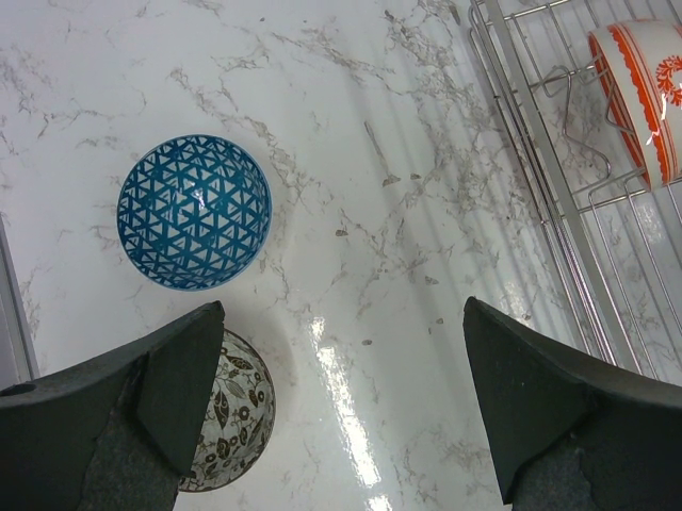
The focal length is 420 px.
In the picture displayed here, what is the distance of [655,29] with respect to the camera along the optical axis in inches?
9.25

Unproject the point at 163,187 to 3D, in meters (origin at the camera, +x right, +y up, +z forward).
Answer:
(-0.150, 0.056, 0.339)

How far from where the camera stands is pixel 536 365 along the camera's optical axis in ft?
0.297

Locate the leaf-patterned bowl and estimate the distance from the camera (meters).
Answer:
(232,421), 0.335 meters

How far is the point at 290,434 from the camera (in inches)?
13.52

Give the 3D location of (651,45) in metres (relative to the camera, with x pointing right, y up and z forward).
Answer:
(0.169, 0.118, 0.230)

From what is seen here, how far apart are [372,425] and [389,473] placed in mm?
40

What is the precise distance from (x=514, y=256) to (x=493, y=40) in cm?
19.2

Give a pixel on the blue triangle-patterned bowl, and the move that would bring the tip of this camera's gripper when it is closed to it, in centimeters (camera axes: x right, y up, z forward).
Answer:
(194, 211), offset (-12.8, 5.7, 20.5)

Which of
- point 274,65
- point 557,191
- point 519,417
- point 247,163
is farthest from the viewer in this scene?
point 274,65

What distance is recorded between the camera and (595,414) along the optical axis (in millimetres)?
70

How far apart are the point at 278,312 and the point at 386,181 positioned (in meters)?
0.145

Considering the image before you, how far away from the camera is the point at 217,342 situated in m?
0.142

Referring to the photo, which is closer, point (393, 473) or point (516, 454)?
point (516, 454)

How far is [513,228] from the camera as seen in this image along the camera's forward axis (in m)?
0.349

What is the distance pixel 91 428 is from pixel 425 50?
1.256 ft

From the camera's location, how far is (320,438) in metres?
0.342

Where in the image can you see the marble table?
(426,160)

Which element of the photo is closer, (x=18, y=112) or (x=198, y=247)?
(x=198, y=247)

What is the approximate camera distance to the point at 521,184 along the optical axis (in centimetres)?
35.2
